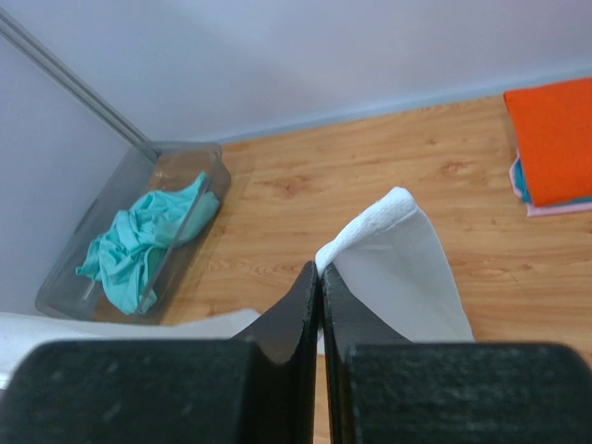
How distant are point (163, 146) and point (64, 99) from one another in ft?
0.744

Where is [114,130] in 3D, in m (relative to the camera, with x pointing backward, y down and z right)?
(-0.999, -0.224, -0.441)

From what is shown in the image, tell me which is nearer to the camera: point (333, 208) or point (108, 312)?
point (333, 208)

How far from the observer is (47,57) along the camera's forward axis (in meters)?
0.854

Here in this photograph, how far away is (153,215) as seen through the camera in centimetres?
84.3

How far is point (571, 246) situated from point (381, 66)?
1.428 ft

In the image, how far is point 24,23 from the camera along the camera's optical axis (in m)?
0.803

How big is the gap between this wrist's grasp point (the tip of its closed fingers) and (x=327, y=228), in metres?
0.559

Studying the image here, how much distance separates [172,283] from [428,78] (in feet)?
2.069

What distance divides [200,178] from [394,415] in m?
0.874

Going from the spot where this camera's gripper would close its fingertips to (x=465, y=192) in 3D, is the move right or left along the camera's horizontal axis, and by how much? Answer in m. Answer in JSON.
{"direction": "right", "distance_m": 0.263}

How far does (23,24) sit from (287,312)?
38.40 inches

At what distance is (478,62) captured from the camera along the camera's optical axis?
66.4 cm

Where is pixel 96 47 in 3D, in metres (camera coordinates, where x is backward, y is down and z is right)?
(-0.815, -0.348, -0.396)

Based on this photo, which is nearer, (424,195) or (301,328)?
(301,328)

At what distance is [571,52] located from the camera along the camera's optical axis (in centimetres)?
61.0

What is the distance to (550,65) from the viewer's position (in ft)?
2.097

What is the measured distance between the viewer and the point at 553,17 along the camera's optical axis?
1.872ft

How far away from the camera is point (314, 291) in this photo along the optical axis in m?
0.115

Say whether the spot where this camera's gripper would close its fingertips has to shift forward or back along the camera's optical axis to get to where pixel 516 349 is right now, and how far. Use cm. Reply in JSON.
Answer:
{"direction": "back", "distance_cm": 11.7}

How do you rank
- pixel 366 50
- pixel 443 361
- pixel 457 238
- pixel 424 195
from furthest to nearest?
1. pixel 366 50
2. pixel 424 195
3. pixel 457 238
4. pixel 443 361

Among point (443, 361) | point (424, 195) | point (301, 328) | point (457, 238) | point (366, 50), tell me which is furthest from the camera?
point (366, 50)

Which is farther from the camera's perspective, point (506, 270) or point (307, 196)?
point (307, 196)

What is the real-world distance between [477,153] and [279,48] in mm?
399

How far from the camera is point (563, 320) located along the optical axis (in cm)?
47.2

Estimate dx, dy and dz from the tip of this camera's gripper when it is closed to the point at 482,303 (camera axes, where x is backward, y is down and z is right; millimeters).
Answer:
(-377, 95, 246)

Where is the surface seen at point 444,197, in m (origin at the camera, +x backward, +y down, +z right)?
(-0.631, -0.041, 0.243)
